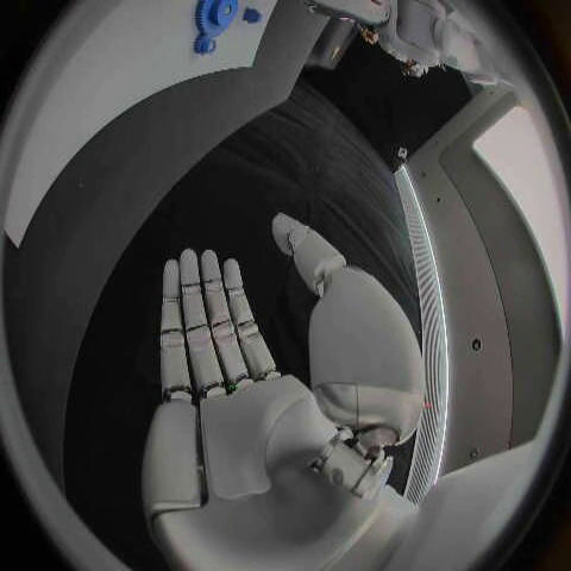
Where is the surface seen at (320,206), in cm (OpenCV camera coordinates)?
(21.3, -34.0, 81.5)

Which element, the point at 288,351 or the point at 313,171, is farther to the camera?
the point at 313,171

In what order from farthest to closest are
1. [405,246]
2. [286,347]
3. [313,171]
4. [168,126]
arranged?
[405,246] → [313,171] → [286,347] → [168,126]

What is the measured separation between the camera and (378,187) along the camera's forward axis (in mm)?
1382

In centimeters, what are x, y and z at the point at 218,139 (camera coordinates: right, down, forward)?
(-14.1, -26.0, 28.8)

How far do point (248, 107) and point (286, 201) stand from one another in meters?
0.42

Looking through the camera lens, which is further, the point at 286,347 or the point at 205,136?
the point at 286,347

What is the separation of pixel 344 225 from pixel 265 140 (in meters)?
0.61

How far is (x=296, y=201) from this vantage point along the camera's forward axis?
74.6 cm

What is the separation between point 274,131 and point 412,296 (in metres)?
1.46

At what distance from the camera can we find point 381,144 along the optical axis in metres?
1.99

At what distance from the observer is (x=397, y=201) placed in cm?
164.1

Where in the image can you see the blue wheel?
(214, 18)

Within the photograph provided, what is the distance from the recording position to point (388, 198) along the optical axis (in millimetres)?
1445

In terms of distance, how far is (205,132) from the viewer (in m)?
0.23

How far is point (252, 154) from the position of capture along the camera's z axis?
2.353 feet

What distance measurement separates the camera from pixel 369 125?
180.8cm

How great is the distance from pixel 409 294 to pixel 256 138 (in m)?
1.43
